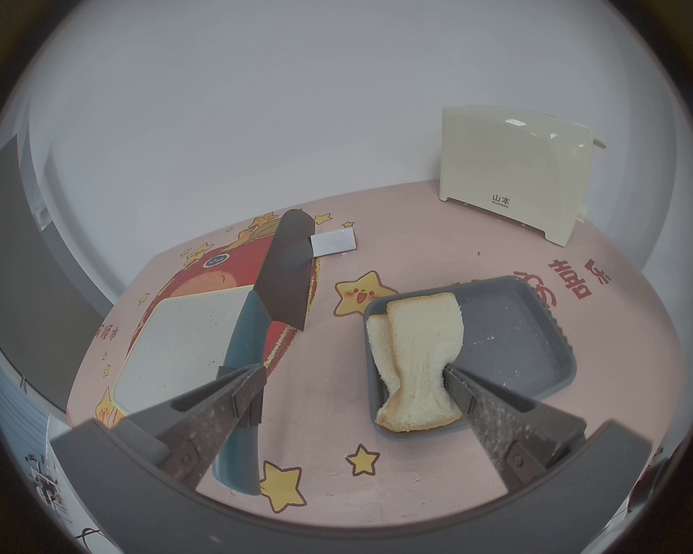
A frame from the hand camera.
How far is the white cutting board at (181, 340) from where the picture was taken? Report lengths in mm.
About 182mm
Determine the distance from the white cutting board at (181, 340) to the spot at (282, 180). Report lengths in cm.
About 36.9cm
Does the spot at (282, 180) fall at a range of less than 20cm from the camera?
No
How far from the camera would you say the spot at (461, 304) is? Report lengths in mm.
About 150mm
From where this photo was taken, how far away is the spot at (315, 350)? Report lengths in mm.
About 152mm
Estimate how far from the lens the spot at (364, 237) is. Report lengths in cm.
About 26.1cm
